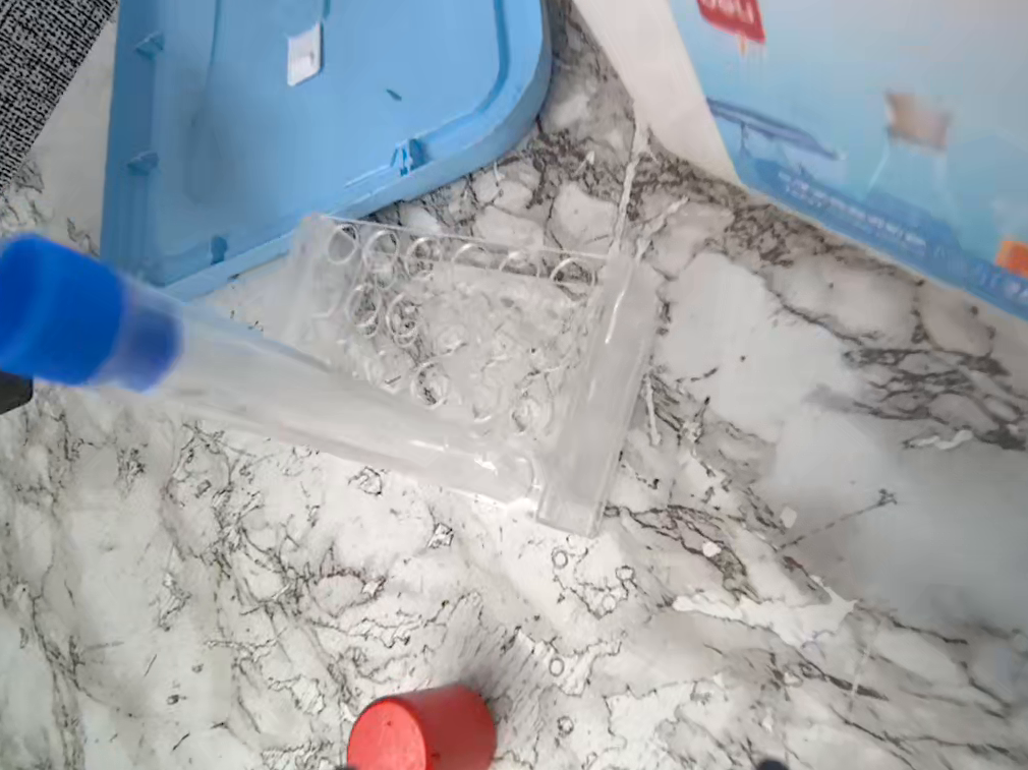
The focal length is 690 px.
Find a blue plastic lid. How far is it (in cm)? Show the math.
Pixel: (66, 323)
Opposite edges: (62, 382), (96, 260)
Size in the image = √((96 - 62)² + (382 - 260)²) = 127 px
Physical size ≈ 1.4 cm
Depth = focal length · physical size / size in the image = 690 · 1.4 / 127 = 7.6 cm
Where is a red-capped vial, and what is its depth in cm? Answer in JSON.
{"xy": [425, 734], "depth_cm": 18.5}
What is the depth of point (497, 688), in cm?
21.7
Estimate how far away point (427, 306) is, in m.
0.265
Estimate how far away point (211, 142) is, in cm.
34.0
